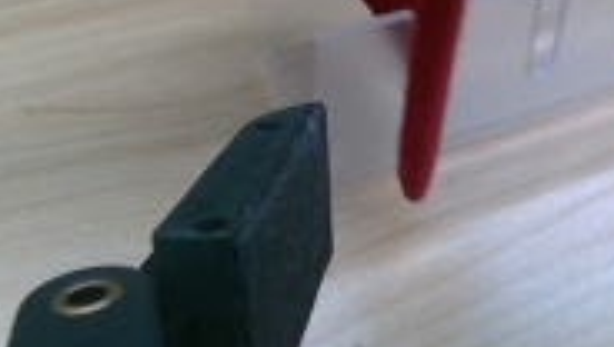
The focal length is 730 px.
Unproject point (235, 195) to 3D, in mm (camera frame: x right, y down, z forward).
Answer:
(-7, 2, 81)

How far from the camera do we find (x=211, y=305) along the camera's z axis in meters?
0.076

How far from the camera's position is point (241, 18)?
13.09 inches

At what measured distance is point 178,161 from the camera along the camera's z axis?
0.282 meters

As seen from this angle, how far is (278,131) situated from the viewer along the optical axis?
0.095 m

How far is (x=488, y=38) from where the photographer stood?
0.809ft

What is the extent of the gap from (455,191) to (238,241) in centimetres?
21.0

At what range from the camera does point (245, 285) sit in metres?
0.074

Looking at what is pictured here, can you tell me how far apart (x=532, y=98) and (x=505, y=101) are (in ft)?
0.043

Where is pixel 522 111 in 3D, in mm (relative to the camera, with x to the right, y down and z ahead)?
(88, -25, 286)

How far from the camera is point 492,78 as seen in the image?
26.5 cm

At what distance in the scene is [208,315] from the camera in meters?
0.076

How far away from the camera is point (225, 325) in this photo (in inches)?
3.00

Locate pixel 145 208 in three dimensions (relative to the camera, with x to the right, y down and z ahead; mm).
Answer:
(-54, 11, 268)
